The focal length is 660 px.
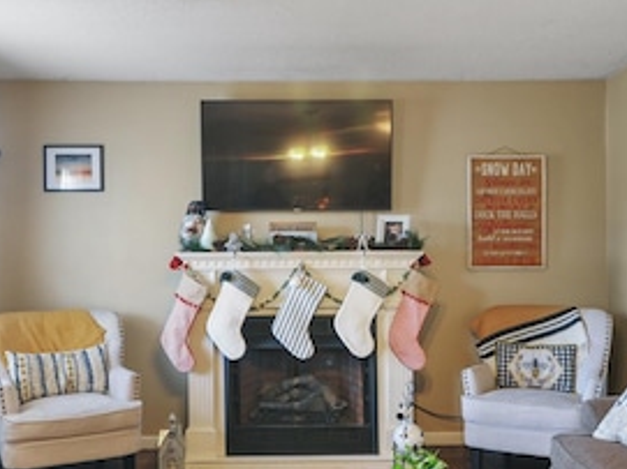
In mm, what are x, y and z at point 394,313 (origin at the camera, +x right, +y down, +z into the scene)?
(499, 492, 4112)

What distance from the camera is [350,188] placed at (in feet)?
14.4

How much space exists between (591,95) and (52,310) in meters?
3.88

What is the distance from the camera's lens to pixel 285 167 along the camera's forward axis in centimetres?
437

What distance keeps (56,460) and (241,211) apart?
6.18 ft

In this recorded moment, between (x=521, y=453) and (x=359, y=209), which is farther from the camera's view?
(x=359, y=209)

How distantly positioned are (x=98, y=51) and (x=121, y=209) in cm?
108

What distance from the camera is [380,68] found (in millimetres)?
4199

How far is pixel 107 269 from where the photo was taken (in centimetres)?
443

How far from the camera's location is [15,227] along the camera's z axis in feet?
14.5

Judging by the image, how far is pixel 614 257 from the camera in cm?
447

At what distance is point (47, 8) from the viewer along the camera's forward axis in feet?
10.3

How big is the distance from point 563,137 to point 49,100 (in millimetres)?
3480

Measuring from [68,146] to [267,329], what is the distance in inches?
71.2

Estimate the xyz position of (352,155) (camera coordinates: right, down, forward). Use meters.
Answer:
(0.26, -0.51, 4.40)

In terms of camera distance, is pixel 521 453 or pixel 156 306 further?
pixel 156 306

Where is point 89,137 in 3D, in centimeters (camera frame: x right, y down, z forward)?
(-150, -64, 444)

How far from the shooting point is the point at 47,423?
133 inches

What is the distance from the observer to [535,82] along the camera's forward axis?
458cm

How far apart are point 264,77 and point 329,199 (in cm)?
90
